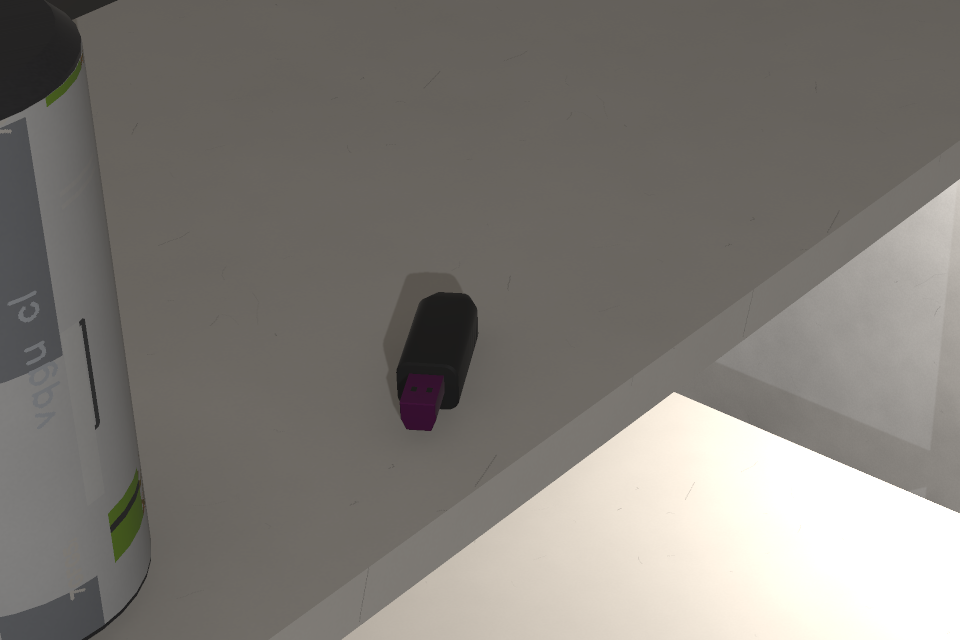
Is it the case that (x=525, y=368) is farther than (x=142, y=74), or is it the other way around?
(x=142, y=74)

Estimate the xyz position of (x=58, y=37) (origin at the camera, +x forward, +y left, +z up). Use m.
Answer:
(0.377, 0.074, 0.049)

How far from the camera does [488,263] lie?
545mm

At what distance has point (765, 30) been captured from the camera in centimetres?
65.9

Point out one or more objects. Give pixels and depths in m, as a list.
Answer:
- plug (436, 358): 0.486 m

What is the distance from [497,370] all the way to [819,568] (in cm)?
33.5

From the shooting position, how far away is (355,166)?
591 millimetres

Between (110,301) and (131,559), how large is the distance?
5.6cm

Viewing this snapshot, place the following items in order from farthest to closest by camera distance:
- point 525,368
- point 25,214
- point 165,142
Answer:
point 165,142
point 525,368
point 25,214

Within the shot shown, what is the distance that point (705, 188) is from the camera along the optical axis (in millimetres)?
575

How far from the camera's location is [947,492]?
1040 mm

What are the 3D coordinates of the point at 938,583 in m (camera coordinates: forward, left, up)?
(0.795, -0.169, -0.097)

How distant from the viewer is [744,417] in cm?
111.6

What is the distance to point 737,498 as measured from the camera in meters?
0.84

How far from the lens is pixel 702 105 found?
617 millimetres

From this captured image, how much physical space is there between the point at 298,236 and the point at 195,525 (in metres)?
0.12

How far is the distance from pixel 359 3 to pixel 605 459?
256 mm

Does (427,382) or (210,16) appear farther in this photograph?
(210,16)
